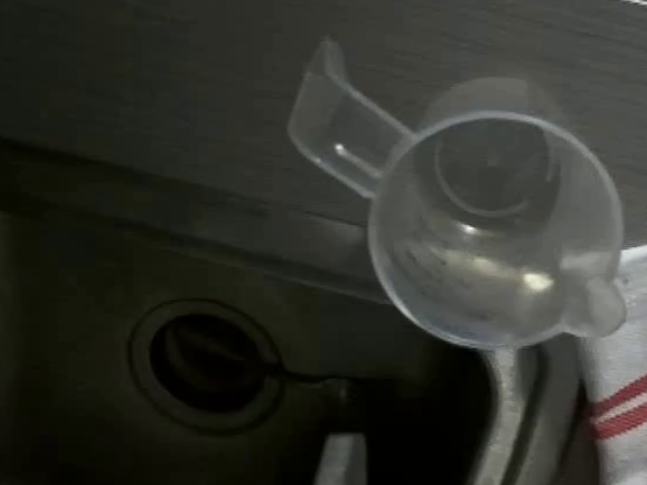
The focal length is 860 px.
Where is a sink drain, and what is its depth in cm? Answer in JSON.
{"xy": [205, 359], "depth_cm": 63.4}
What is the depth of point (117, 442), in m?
0.680
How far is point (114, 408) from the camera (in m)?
0.663
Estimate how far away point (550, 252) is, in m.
0.366
